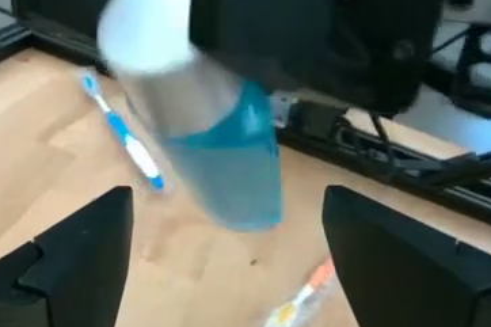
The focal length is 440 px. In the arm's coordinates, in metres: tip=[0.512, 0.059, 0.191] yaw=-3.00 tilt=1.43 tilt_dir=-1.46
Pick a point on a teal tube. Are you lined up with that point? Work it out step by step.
Teal tube: at (216, 133)
Spot straight below the gripper: (227, 200)
Error right in the picture ≈ -0.011 m
Error up in the picture ≈ -0.016 m, ignoring height (the point only appears above the landing spot because of the viewpoint)
Picture right, in the arm's axes = (cos(yaw), sin(yaw)) = (cos(-3.00), sin(-3.00)) = (-0.990, -0.141)
Picture up, in the arm's axes = (-sin(yaw), cos(yaw)) = (0.141, -0.990)
Move = error right × picture right + error up × picture up = -0.011 × (-0.990, -0.141) + (-0.016) × (0.141, -0.990) = (0.009, 0.017) m
Goal = tip + move = (0.512, 0.059) + (0.009, 0.017) = (0.521, 0.076) m
Length of the move = √(0.009² + 0.017²) = 0.019 m
Lined up (within 0.02 m)? 0.019 < 0.02, so yes
